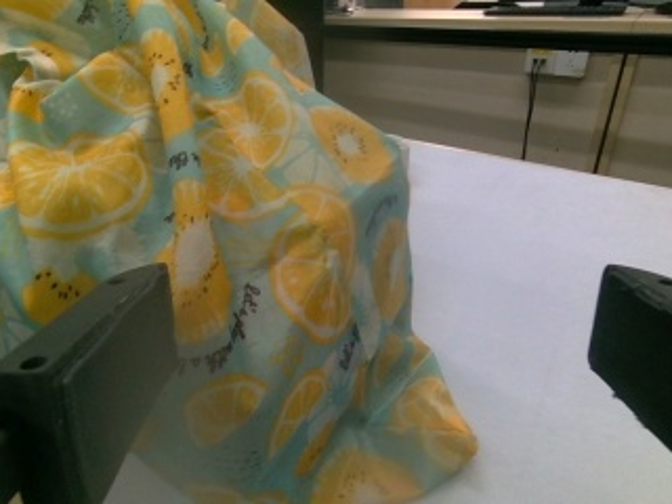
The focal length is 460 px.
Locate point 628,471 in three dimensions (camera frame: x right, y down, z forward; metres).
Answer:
(0.125, 0.094, 0.193)

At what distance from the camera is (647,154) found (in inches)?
54.29

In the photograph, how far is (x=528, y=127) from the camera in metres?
1.524

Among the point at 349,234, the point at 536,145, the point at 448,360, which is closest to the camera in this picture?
the point at 349,234

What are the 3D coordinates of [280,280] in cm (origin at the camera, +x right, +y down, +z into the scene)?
(-2.0, 1.0, 16.3)

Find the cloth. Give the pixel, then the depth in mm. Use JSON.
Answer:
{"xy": [156, 211], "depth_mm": 158}

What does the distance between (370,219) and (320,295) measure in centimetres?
4.3

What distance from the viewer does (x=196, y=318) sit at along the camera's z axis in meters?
0.138

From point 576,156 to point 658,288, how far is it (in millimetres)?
1618

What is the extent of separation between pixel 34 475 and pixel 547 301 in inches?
11.53

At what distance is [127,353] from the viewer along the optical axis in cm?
7.3

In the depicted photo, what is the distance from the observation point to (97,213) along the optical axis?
150 mm

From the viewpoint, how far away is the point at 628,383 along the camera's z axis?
0.084 m

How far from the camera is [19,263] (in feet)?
0.482

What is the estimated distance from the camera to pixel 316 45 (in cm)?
146.3

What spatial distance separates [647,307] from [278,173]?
131 mm

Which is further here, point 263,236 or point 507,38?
point 507,38

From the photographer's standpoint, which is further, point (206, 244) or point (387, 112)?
point (387, 112)
